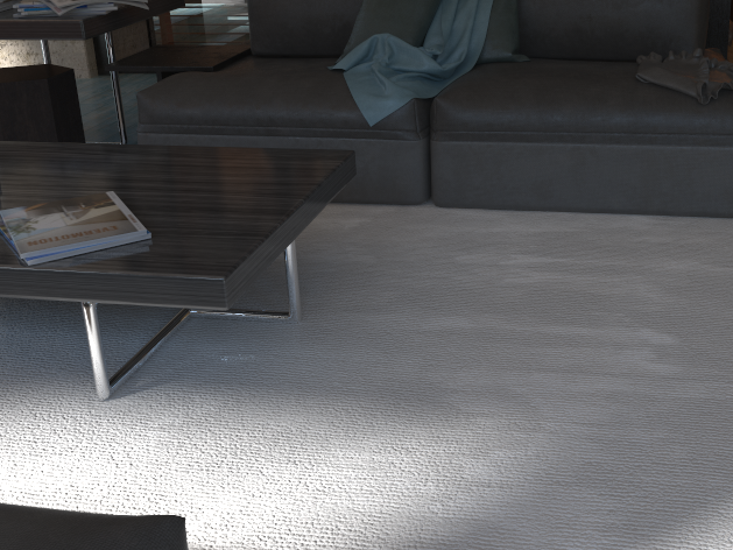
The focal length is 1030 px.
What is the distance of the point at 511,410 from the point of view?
6.81 feet

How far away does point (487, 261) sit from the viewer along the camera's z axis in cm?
282

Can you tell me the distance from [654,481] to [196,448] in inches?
34.0

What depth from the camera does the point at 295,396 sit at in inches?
86.0

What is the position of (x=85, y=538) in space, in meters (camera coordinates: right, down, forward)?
(-0.30, 0.29, 1.16)

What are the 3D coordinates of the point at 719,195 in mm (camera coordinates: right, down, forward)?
(1046, -236, 2996)

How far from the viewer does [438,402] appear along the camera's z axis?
6.98ft

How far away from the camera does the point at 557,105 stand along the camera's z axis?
10.0ft

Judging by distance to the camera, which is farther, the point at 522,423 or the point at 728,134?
the point at 728,134

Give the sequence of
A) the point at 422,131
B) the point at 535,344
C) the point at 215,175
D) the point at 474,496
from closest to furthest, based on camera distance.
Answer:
the point at 474,496
the point at 535,344
the point at 215,175
the point at 422,131

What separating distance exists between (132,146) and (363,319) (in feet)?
2.99

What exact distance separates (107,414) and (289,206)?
60cm

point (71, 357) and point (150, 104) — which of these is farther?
point (150, 104)

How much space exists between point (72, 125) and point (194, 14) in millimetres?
2268

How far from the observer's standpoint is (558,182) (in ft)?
10.2

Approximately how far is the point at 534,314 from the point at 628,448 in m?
0.62

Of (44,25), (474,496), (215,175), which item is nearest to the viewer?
(474,496)

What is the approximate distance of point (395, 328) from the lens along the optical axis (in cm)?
245

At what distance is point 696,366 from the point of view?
2.19m

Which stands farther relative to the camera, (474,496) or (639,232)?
(639,232)

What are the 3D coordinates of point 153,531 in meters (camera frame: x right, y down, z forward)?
(-0.24, 0.29, 1.19)

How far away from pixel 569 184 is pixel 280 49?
1303 mm

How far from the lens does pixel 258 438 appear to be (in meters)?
2.04
